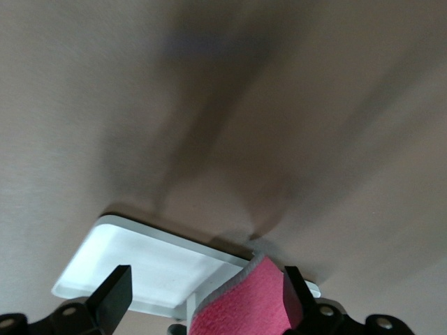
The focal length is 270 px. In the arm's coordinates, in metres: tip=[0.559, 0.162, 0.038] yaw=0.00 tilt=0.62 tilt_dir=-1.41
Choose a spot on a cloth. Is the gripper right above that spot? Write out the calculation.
Cloth: at (244, 303)
Where the gripper would land: (204, 215)
Error right in the image: about 0.023 m
Error up in the image: about -0.041 m
Image right, in the arm's axes = (cos(yaw), sin(yaw)) = (cos(0.00), sin(0.00)) = (1.000, 0.000)
Image up, in the arm's axes = (-sin(yaw), cos(yaw)) = (0.000, 1.000)
Move = error right * image right + error up * image up = 0.023 * (1.000, 0.000) + (-0.041) * (0.000, 1.000) = (0.023, -0.041) m
Target = tip + move = (0.559, 0.162) + (0.023, -0.041) = (0.582, 0.121) m
Length of the move = sqrt(0.023^2 + (-0.041)^2) = 0.047 m
Lined up (within 0.02 m)? 0.047 >= 0.02, so no
